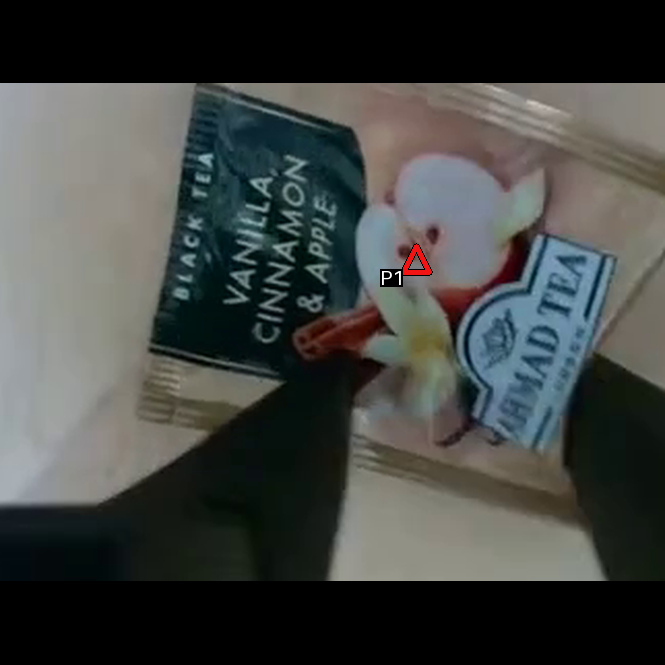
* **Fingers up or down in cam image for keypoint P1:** up
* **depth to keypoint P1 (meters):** 0.081
